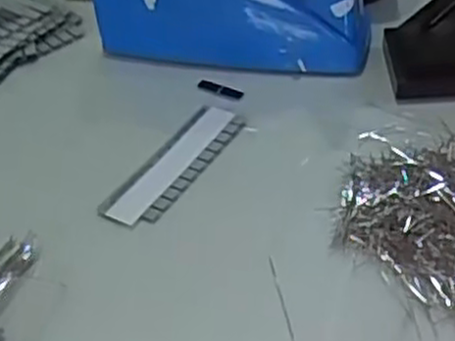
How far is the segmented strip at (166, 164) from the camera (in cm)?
54.1
